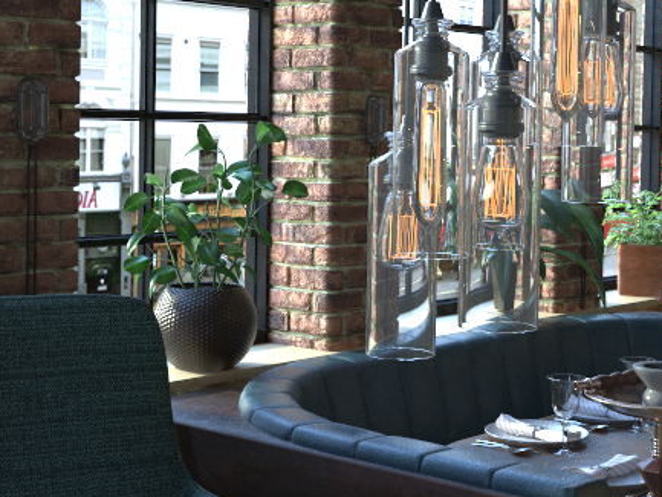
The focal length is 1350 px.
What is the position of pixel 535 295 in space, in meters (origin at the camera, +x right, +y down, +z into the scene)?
(0.20, 0.05, 1.29)

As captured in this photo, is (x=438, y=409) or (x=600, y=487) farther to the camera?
(x=438, y=409)

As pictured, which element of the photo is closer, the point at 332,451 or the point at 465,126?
the point at 465,126

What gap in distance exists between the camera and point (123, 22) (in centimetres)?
365

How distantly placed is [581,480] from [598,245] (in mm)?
2287

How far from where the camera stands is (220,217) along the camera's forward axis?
368 cm

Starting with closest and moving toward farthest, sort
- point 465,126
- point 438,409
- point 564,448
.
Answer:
point 465,126 → point 564,448 → point 438,409

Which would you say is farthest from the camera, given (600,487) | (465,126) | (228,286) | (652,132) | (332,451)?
(652,132)

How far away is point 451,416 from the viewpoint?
404cm

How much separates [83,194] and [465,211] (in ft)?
7.99

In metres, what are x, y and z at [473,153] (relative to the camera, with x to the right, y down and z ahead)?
(0.14, -0.09, 1.28)

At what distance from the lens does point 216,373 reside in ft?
11.7

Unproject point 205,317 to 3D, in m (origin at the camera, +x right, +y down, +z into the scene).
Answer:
(-0.32, 0.18, 3.52)

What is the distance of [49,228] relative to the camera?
317 centimetres

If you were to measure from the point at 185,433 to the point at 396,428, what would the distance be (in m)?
0.91

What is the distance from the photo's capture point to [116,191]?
368 cm

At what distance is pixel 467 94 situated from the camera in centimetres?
139

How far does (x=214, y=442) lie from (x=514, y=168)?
189 cm

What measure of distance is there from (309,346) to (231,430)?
965mm

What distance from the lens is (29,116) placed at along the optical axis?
3.04 metres

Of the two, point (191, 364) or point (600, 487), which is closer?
point (600, 487)

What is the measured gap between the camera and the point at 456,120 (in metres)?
1.38
